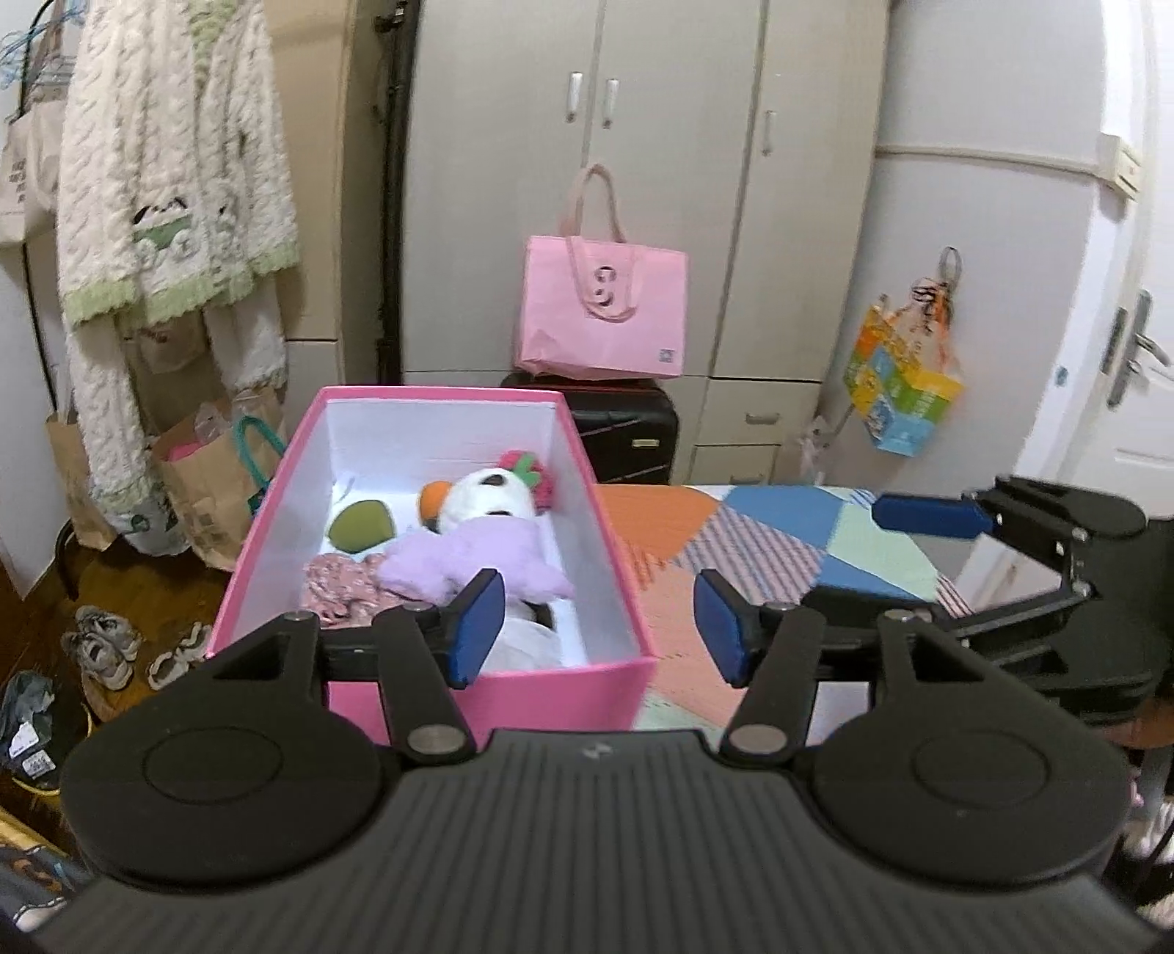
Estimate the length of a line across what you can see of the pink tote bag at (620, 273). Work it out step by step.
Real span ≈ 31.8 cm
Opposite edges: (525, 266), (687, 279)
Apparent span = √((687 − 525)² + (279 − 266)²) = 163 px
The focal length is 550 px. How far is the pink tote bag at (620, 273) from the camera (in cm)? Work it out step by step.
Distance from the camera = focal length × real span ÷ apparent span = 550 × 31.8 ÷ 163 = 107.3 cm
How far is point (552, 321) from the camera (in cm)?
100.6
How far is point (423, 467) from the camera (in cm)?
47.1
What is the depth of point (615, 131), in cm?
95.4
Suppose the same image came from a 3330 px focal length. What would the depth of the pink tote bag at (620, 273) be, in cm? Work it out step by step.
Distance from the camera = focal length × real span ÷ apparent span = 3330 × 31.8 ÷ 163 = 649.7 cm
